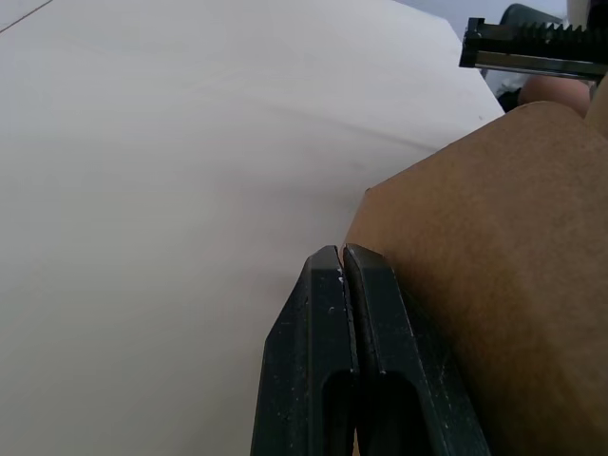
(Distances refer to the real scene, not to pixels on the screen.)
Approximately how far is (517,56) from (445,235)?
0.279 ft

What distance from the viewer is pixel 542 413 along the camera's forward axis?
0.176 ft

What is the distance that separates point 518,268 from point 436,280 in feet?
0.057

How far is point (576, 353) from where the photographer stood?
0.053 m

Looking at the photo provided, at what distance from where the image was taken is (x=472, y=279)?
0.069 meters

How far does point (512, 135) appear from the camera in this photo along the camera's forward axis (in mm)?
75

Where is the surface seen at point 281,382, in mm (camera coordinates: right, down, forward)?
(-4, 24, 57)

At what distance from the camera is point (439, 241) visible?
78mm

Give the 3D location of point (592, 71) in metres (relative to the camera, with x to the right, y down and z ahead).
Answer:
(0.095, -0.050, 0.123)

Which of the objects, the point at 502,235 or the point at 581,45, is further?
the point at 581,45

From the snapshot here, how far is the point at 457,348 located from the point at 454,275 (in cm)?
1.3

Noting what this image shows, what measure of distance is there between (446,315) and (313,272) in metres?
0.027

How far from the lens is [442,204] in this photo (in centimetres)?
8.1

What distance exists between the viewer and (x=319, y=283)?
0.071m

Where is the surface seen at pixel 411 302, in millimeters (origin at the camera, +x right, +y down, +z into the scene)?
(20, 14, 69)

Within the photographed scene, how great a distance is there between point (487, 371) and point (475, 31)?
4.17 inches

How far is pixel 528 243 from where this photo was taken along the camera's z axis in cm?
6.4

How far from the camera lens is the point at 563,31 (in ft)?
0.394

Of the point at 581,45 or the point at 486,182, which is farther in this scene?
the point at 581,45

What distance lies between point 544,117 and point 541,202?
0.74 inches
